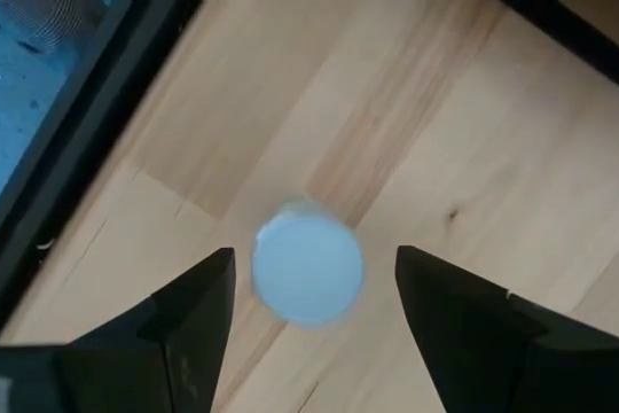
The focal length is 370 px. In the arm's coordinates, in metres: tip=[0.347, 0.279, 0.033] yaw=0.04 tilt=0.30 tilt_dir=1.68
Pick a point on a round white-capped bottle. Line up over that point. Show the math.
Round white-capped bottle: pixel (307, 263)
Where the gripper would land: (319, 263)
Error right in the image ≈ -0.005 m
Error up in the image ≈ 0.005 m
Image right, in the arm's axes = (cos(yaw), sin(yaw)) = (cos(0.04), sin(0.04)) = (0.999, 0.040)
Image up, in the arm's axes = (-sin(yaw), cos(yaw)) = (-0.040, 0.999)
Move = error right * image right + error up * image up = -0.005 * (0.999, 0.040) + 0.005 * (-0.040, 0.999) = (-0.005, 0.005) m
New position = tip + move = (0.347, 0.279) + (-0.005, 0.005) = (0.342, 0.284) m
Length of the move = sqrt((-0.005)^2 + 0.005^2) = 0.007 m
Lined up before moving (within 0.02 m)? 0.007 < 0.02, so yes
